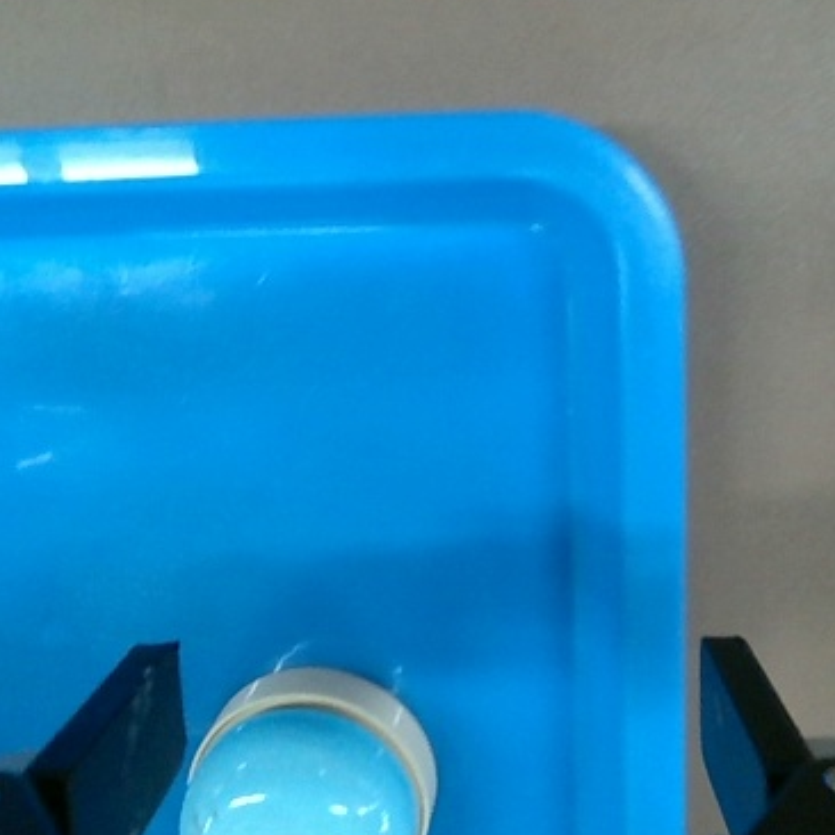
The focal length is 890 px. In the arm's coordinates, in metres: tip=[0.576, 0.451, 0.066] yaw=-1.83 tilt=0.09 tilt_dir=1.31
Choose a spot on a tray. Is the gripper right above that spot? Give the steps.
Tray: pixel (261, 393)
Going straight down, the gripper lands at: (477, 535)
Error right in the image ≈ -0.054 m
Error up in the image ≈ 0.037 m
Image right, in the arm's axes = (cos(yaw), sin(yaw)) = (cos(-1.83), sin(-1.83)) = (-0.256, -0.967)
Image up, in the arm's axes = (-sin(yaw), cos(yaw)) = (0.967, -0.256)
Move = error right × image right + error up × image up = -0.054 × (-0.256, -0.967) + 0.037 × (0.967, -0.256) = (0.050, 0.043) m
Goal = tip + move = (0.576, 0.451) + (0.050, 0.043) = (0.626, 0.494) m
Length of the move = √(0.050² + 0.043²) = 0.066 m
Lined up (within 0.02 m)? 0.066 ≥ 0.02, so no
